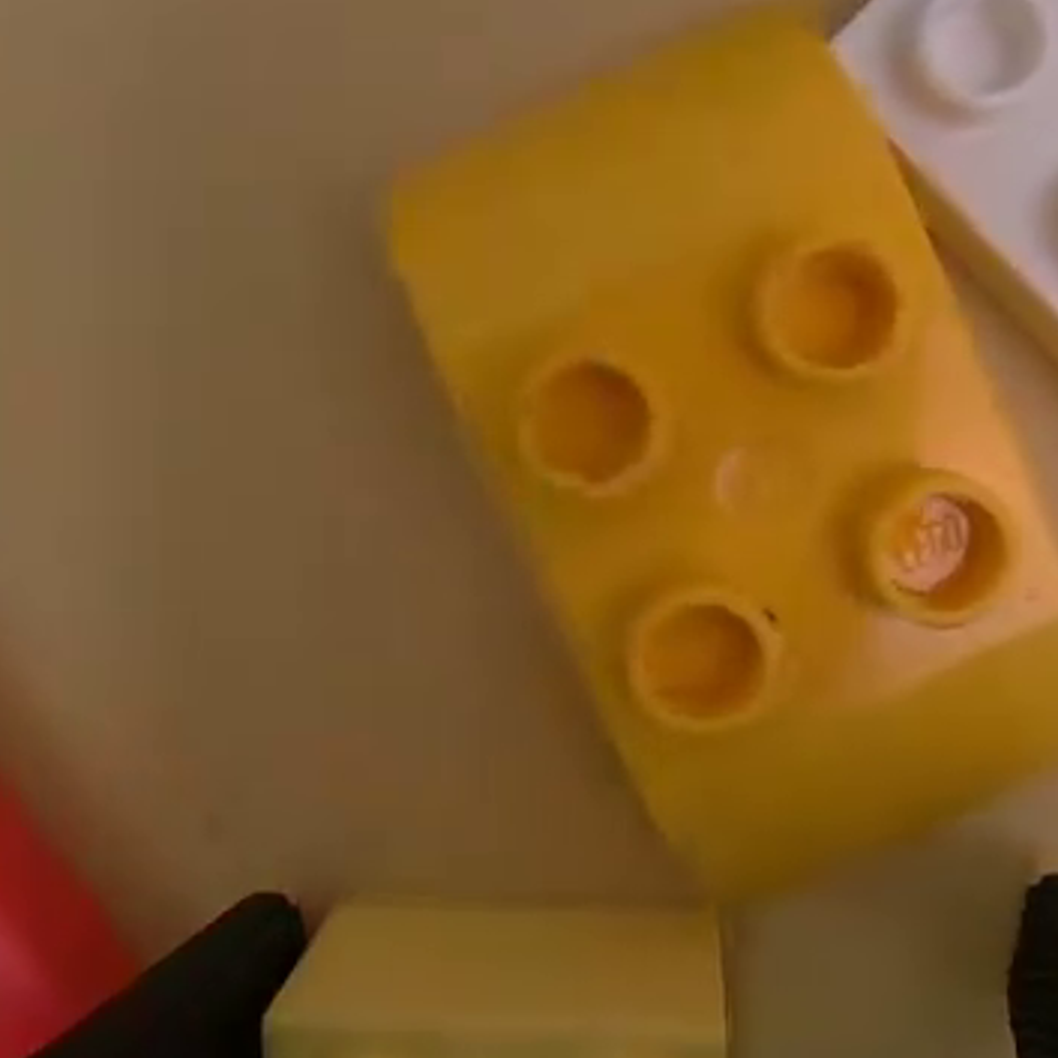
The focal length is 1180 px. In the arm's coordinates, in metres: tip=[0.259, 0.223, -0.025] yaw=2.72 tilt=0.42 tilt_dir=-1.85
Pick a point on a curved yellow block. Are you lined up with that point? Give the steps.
Curved yellow block: at (738, 439)
Where the gripper would land: (663, 951)
Error right in the picture ≈ 0.007 m
Error up in the picture ≈ 0.041 m
Picture right, in the arm's axes = (cos(yaw), sin(yaw)) = (cos(2.72), sin(2.72)) = (-0.912, 0.409)
Picture up, in the arm's axes = (-sin(yaw), cos(yaw)) = (-0.409, -0.912)
Move = error right · picture right + error up · picture up = 0.007 · (-0.912, 0.409) + 0.041 · (-0.409, -0.912) = (-0.023, -0.035) m
New position = tip + move = (0.259, 0.223) + (-0.023, -0.035) = (0.236, 0.188) m
Length of the move = √((-0.023)² + (-0.035)²) = 0.042 m
Lined up (within 0.02 m)? 0.042 ≥ 0.02, so no
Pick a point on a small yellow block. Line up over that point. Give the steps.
Small yellow block: at (499, 1038)
Where the gripper would land: (663, 951)
Error right in the picture ≈ -0.010 m
Error up in the picture ≈ 0.000 m
Picture right, in the arm's axes = (cos(yaw), sin(yaw)) = (cos(2.72), sin(2.72)) = (-0.912, 0.409)
Picture up, in the arm's axes = (-sin(yaw), cos(yaw)) = (-0.409, -0.912)
Move = error right · picture right + error up · picture up = -0.010 · (-0.912, 0.409) + 0.000 · (-0.409, -0.912) = (0.009, -0.004) m
New position = tip + move = (0.259, 0.223) + (0.009, -0.004) = (0.268, 0.219) m
Length of the move = √(0.009² + (-0.004)²) = 0.010 m
Lined up to begin with (within 0.02 m)? 0.010 < 0.02, so yes
